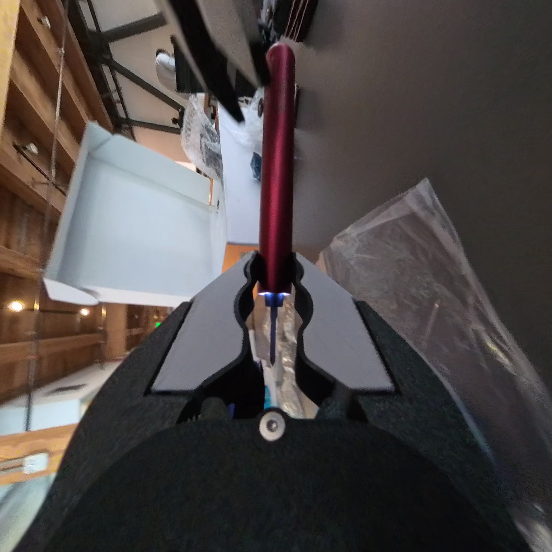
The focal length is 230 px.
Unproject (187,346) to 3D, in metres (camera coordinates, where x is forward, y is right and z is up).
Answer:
(0.075, -0.029, -0.023)

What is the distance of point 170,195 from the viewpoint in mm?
601

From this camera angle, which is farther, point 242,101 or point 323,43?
point 242,101

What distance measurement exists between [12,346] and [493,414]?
467.5 cm

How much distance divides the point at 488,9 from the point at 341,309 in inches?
6.17

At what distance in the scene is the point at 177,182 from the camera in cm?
59.5

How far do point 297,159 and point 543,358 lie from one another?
294mm

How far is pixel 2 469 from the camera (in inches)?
71.53

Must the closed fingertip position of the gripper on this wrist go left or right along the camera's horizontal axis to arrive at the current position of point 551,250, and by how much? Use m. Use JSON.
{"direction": "right", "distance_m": 0.106}

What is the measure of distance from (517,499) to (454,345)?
6.4 cm

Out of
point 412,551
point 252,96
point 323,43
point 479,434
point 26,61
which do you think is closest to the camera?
point 412,551

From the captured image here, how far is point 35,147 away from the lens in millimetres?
3545

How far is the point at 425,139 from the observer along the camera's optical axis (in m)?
0.14

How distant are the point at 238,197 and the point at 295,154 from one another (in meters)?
0.10

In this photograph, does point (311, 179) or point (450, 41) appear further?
point (311, 179)

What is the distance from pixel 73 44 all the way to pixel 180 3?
7.18m

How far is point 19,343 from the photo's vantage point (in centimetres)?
315.0

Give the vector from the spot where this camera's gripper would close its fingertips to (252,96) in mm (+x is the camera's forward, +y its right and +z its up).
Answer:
(276, -43, 317)

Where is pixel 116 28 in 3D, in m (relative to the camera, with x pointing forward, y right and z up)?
(4.865, -3.361, 5.197)

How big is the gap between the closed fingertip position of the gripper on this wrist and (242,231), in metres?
0.19

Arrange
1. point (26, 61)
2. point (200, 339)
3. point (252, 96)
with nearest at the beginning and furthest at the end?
point (200, 339)
point (252, 96)
point (26, 61)

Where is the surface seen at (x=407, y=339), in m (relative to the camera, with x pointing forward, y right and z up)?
(0.150, 0.085, -0.041)

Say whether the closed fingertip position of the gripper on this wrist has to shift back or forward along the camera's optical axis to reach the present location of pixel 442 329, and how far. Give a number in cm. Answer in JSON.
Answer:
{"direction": "back", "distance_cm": 2.4}

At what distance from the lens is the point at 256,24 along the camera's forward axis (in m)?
0.09

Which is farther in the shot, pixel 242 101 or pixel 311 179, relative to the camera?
pixel 242 101

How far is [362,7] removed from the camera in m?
0.19

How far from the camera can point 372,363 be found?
7.0 cm
